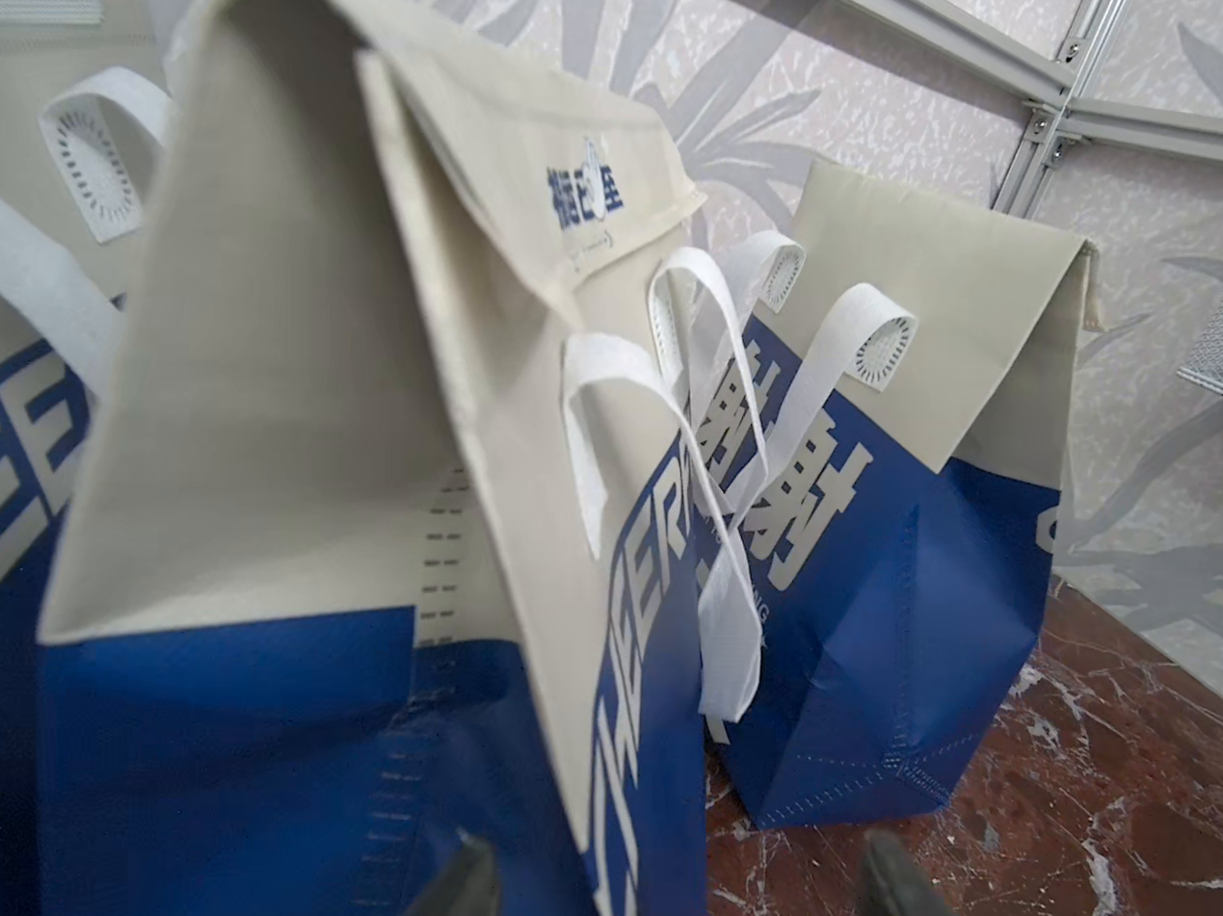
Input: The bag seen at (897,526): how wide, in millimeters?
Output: 133
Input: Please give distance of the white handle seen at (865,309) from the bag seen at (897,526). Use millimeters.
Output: 76
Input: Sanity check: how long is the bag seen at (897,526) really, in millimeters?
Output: 265
